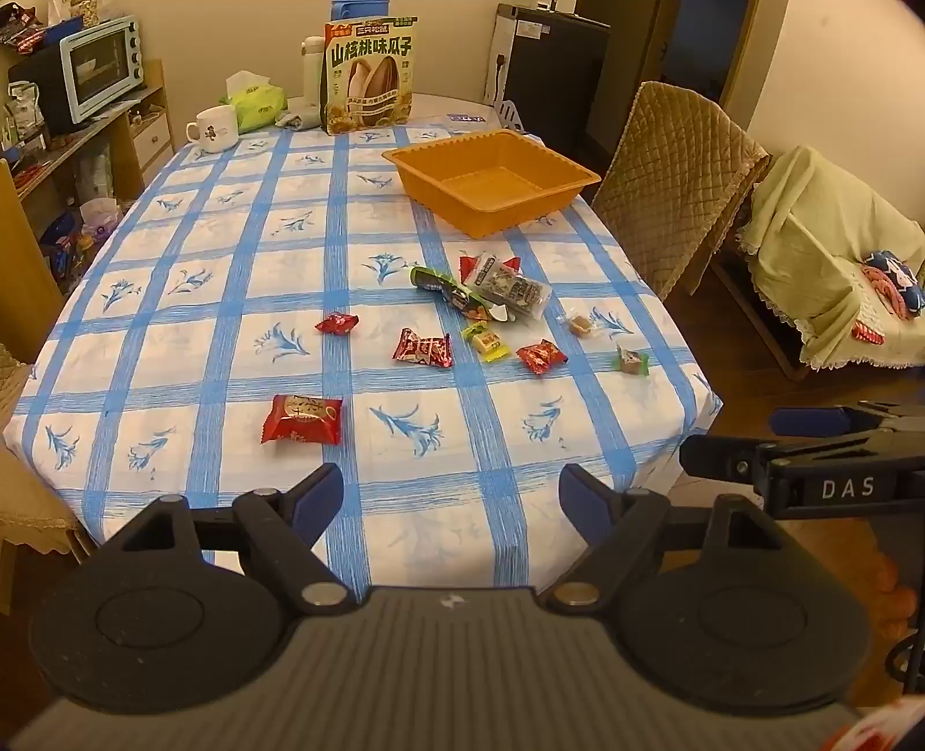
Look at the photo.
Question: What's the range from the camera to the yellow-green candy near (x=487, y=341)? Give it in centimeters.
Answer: 42.4 cm

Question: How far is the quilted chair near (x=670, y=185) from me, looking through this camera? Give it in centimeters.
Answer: 91.7 cm

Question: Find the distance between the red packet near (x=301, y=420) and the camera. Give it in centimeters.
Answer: 32.3 cm

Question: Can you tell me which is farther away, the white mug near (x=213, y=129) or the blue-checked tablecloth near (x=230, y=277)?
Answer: the white mug

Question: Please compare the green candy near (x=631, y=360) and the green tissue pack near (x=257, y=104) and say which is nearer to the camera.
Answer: the green candy

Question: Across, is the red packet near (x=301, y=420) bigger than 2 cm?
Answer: yes

